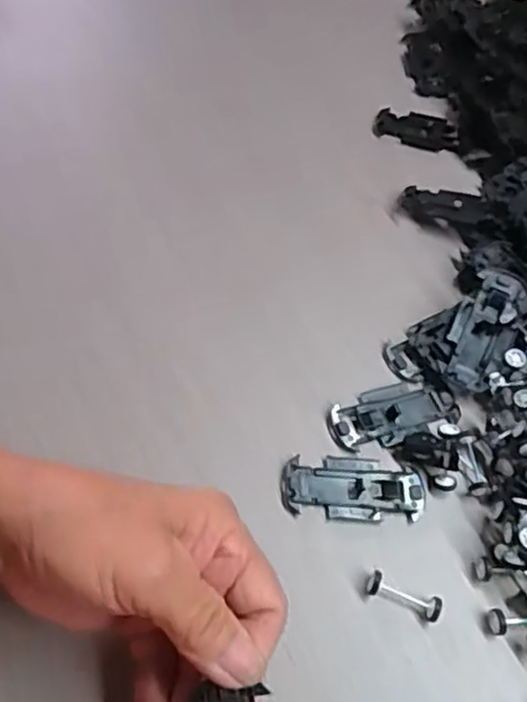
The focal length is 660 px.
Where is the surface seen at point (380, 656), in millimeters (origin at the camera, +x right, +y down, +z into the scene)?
(49, 131, 292)

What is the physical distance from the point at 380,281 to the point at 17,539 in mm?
246

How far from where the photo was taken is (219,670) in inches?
9.02

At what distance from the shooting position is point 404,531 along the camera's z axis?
317mm

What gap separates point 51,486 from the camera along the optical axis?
0.766ft

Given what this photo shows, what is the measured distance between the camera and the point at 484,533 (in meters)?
0.324

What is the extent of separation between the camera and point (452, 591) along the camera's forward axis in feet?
1.011

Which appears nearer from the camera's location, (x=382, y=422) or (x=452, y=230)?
(x=382, y=422)

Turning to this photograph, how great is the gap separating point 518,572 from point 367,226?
0.669ft

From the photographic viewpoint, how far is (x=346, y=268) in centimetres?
38.9

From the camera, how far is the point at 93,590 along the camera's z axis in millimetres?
216

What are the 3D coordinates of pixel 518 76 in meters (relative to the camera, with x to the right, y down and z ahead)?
(0.157, -0.171, 0.433)

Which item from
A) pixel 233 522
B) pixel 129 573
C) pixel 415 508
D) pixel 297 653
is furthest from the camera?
pixel 415 508

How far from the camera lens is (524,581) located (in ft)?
1.031

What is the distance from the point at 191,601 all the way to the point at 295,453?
11.7 centimetres

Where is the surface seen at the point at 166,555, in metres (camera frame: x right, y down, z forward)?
(-0.033, 0.069, 0.220)

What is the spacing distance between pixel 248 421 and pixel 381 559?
0.089 meters

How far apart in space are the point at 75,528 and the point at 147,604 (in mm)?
35

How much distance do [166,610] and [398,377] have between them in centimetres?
18.7

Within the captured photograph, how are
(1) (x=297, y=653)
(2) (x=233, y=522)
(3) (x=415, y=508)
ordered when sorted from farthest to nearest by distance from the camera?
(3) (x=415, y=508)
(1) (x=297, y=653)
(2) (x=233, y=522)

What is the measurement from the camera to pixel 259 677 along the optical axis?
0.234 m

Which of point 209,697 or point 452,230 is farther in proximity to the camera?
point 452,230

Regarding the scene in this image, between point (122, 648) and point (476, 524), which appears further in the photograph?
point (476, 524)
